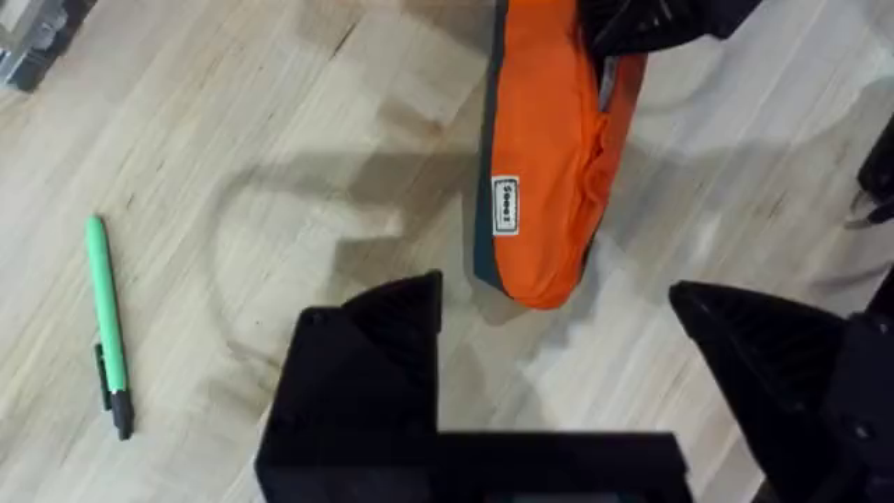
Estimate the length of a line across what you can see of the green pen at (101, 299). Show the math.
Real size ≈ 14.3 cm
Edges: (90, 217), (122, 438)
Size in the image = sqrt((122 - 90)^2 + (438 - 217)^2) = 223 px
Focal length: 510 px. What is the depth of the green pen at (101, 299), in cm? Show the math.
Depth = focal length * real size / size in the image = 510 * 14.3 / 223 = 32.7 cm
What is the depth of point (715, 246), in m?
0.390
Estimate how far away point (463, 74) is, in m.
0.358
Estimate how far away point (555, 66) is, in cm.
28.9
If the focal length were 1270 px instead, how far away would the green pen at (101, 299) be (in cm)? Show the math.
Depth = focal length * real size / size in the image = 1270 * 14.3 / 223 = 81.4 cm
